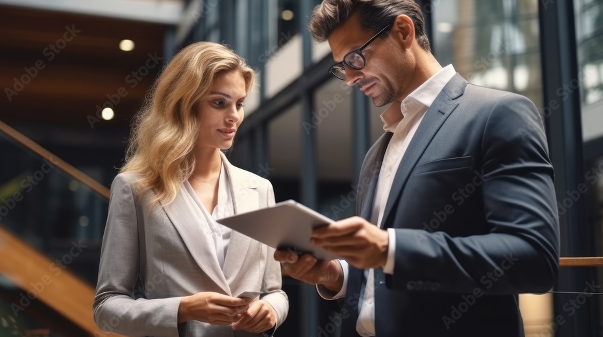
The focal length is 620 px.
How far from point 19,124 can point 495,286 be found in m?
12.7

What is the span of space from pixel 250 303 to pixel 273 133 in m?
6.38

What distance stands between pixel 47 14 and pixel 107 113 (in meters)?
3.13

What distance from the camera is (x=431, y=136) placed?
1494 mm

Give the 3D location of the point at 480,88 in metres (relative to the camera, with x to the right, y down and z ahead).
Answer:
(0.45, -0.20, 1.56)

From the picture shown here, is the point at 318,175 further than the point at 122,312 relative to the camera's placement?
Yes

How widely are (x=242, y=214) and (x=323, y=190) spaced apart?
5.39 m

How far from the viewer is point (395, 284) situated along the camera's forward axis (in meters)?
1.27

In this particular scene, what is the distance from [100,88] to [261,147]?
504cm

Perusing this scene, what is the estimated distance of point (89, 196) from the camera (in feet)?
14.8

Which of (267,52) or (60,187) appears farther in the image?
(267,52)

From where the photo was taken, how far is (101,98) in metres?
12.2

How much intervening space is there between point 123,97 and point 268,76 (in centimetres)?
559

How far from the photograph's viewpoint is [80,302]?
4.01 meters

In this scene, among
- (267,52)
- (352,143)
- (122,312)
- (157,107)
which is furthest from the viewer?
(267,52)

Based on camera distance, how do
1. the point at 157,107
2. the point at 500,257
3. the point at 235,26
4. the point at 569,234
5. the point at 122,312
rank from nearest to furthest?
the point at 500,257, the point at 122,312, the point at 157,107, the point at 569,234, the point at 235,26

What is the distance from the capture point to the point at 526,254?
1241 millimetres

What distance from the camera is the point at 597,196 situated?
10.3 ft

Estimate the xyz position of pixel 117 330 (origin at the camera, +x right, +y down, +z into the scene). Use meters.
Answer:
(-0.53, 0.47, 1.78)

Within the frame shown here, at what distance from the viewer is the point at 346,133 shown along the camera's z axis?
22.2ft

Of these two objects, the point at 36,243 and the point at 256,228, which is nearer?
the point at 256,228

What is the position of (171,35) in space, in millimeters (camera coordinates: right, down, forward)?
(-2365, -2418, 11228)

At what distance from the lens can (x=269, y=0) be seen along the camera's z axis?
8.26m
